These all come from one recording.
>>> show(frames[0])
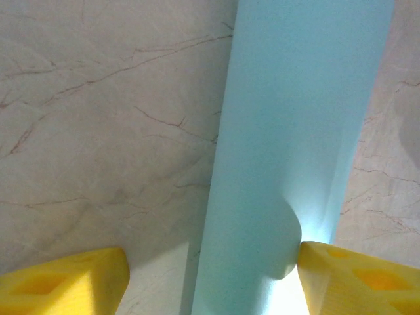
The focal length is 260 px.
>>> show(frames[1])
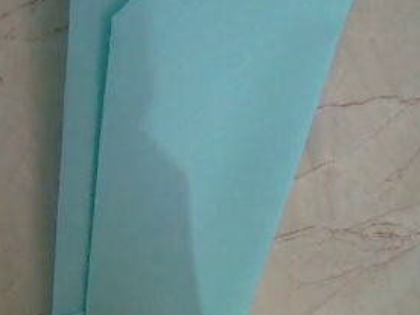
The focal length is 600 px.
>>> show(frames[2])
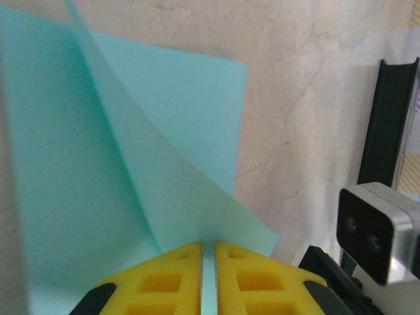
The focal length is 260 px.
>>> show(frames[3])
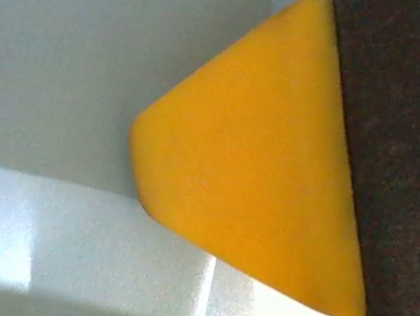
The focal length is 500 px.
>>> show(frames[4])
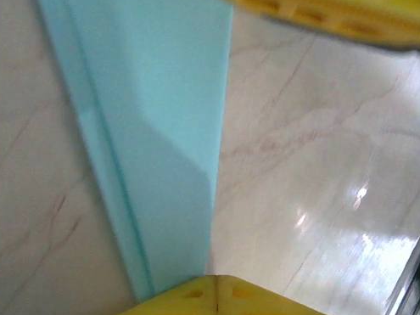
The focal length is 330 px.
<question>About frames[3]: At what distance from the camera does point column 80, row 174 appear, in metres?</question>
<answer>Point column 80, row 174 has a depth from the camera of 0.075 m.</answer>
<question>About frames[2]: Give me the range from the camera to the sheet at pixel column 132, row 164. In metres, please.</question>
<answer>The distance from the camera to the sheet at pixel column 132, row 164 is 0.089 m.</answer>
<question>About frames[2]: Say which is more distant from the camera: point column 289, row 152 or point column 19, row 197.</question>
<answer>From the camera's viewpoint, the farther of point column 289, row 152 and point column 19, row 197 is point column 289, row 152.</answer>
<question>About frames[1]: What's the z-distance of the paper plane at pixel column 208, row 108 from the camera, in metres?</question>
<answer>The camera sees the paper plane at pixel column 208, row 108 at a depth of 0.092 m.</answer>
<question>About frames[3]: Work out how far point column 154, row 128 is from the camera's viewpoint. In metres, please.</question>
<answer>In camera coordinates, point column 154, row 128 has a depth of 0.071 m.</answer>
